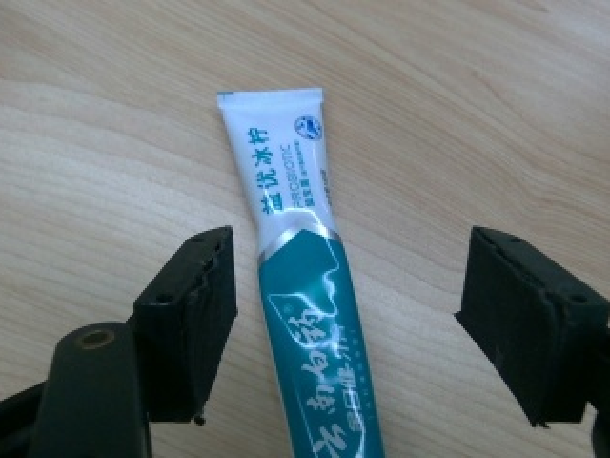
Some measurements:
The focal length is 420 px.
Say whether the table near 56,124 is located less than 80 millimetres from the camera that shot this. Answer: no
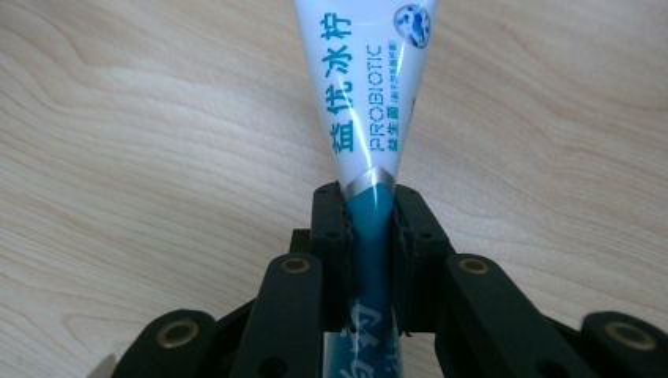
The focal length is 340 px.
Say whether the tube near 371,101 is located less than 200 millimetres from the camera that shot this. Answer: yes
